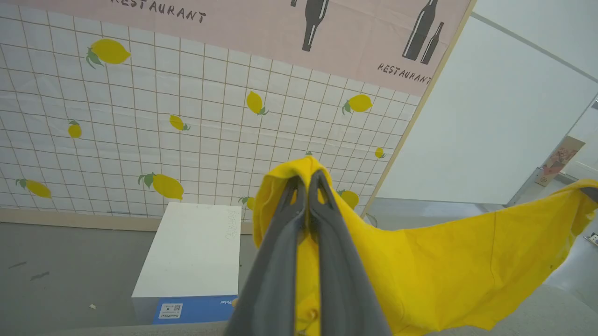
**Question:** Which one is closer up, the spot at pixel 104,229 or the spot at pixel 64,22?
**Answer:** spot at pixel 64,22

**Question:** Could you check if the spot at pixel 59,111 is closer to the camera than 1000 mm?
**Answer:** Yes.

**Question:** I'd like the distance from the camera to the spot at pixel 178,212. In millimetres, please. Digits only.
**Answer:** 666

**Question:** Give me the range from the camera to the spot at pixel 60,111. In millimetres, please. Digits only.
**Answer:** 488

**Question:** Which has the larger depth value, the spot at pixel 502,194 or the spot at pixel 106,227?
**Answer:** spot at pixel 502,194

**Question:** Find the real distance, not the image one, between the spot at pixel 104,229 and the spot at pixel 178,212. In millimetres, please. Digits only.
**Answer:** 275

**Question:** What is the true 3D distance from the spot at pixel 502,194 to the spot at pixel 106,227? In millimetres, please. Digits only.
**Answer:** 1922

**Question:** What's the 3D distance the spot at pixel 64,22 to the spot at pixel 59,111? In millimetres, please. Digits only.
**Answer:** 199

